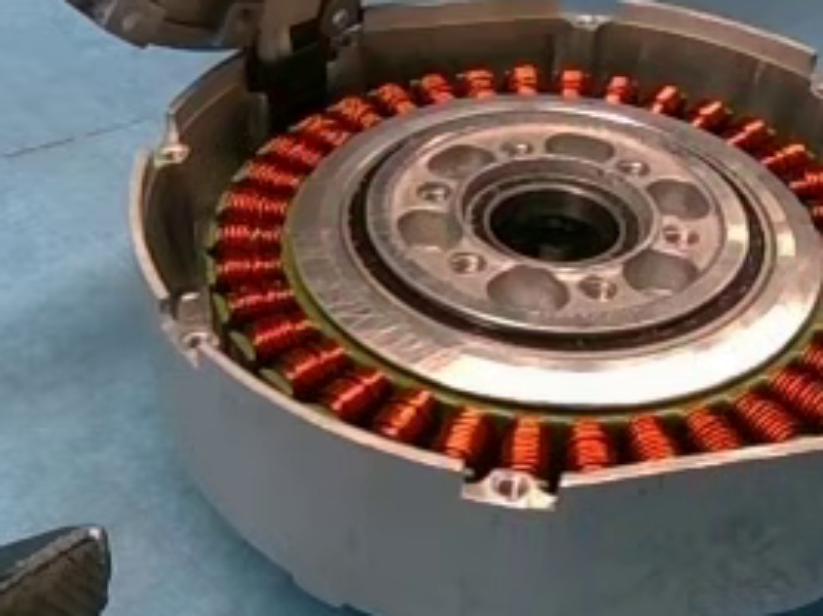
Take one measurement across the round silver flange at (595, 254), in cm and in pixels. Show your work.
Physical span ≈ 5.9 cm
Edge pixels: (291, 254), (821, 254)
Span in pixels = 821 - 291 = 530 px
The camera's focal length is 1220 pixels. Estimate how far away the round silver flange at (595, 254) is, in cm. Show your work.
Depth = focal length · physical span / span in pixels = 1220 · 5.9 / 530 = 13.6 cm
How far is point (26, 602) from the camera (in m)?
0.087
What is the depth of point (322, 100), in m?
0.162
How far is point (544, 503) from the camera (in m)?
0.104
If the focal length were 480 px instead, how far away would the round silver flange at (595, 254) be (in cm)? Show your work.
Depth = focal length · physical span / span in pixels = 480 · 5.9 / 530 = 5.3 cm
